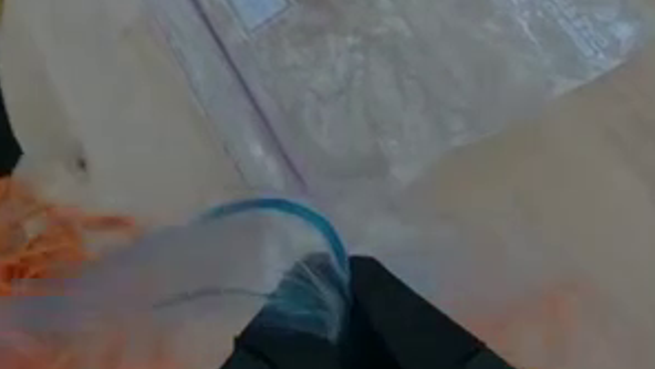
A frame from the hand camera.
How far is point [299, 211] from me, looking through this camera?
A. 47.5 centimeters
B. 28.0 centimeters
B.
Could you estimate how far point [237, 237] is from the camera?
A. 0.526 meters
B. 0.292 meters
B.
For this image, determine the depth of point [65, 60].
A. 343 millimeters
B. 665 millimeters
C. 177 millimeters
A.
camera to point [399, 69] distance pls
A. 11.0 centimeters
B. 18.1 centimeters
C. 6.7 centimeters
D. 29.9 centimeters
D.
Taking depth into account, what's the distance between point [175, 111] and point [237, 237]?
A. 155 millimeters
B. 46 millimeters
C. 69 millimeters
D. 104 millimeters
C.
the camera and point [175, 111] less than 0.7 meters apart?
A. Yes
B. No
A.
